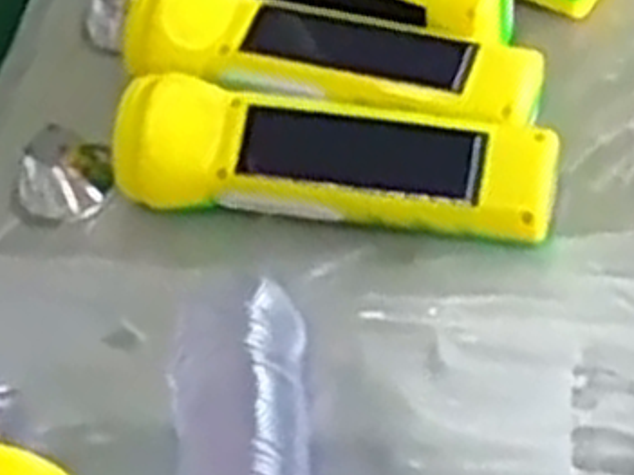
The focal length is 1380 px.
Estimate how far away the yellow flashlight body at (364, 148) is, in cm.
51.4
